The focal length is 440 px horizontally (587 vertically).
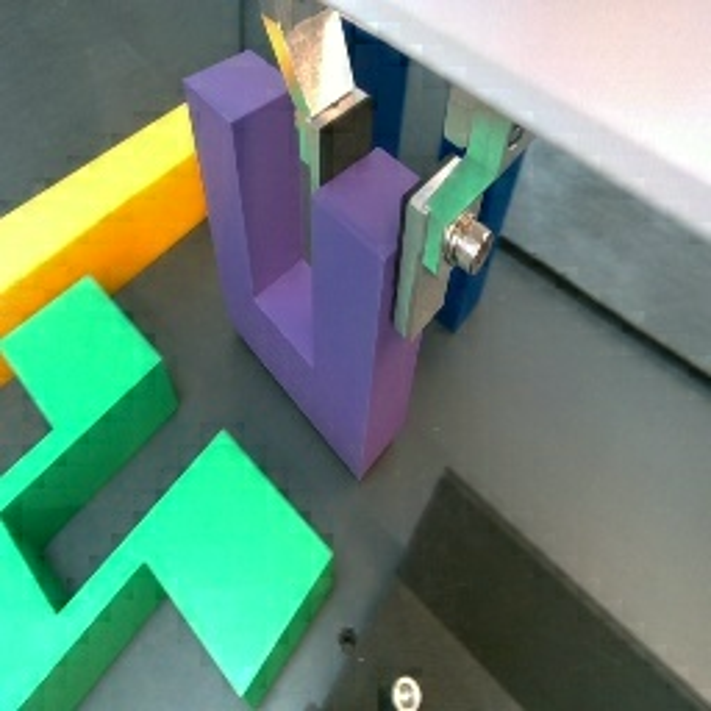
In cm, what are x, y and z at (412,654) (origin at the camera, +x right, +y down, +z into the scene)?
(2.5, 8.5, 16.5)

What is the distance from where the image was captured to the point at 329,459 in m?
0.209

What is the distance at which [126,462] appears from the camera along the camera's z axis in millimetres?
202

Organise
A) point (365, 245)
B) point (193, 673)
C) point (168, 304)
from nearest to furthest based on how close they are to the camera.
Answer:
point (365, 245), point (193, 673), point (168, 304)

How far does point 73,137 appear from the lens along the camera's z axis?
28.4 centimetres

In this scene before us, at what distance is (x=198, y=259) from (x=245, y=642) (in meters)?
0.179

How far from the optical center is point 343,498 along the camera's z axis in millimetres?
200

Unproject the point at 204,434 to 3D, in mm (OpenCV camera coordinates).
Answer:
(-69, 28, 211)

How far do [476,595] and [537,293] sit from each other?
0.522 feet

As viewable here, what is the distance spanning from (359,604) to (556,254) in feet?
0.638

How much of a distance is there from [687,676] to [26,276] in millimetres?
315

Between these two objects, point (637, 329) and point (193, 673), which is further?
point (637, 329)

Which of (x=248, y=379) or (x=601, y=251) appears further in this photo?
(x=601, y=251)

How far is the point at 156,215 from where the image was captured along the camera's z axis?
0.252 meters

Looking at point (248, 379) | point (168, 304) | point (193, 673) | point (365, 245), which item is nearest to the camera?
point (365, 245)

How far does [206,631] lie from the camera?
0.469 ft

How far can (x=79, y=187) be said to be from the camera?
0.234m

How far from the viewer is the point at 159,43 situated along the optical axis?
318 mm

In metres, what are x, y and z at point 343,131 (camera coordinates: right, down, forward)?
(-0.001, -0.057, 0.144)

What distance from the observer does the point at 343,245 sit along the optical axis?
144 millimetres

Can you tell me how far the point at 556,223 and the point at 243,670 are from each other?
247 mm

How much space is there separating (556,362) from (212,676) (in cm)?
20.7

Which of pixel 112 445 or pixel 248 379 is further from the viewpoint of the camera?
pixel 248 379
